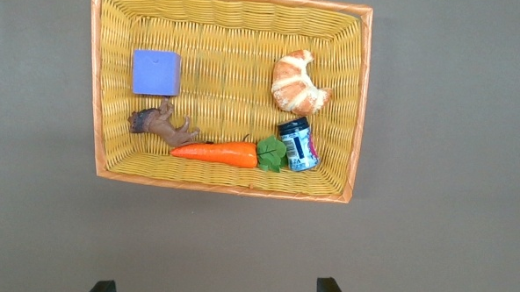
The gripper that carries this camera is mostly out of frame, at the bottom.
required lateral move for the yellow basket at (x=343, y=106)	Right.
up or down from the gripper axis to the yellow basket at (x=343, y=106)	Up.
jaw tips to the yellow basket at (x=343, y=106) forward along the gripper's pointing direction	14.6 in.
